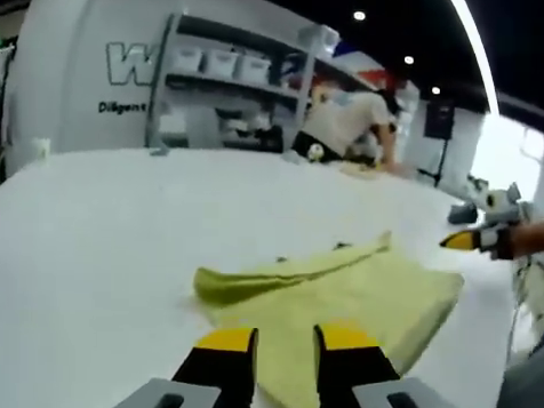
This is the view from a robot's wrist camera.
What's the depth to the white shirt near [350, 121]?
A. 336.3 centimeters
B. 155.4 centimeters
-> B.
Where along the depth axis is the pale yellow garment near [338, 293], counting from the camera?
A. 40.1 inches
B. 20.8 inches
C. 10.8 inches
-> C.
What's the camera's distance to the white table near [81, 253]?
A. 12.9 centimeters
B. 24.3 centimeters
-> B.
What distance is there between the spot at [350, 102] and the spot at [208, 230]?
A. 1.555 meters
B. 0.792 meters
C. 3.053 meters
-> A.
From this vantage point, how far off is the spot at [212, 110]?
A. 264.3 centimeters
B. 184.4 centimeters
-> B.
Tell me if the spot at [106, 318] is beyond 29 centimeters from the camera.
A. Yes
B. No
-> B.
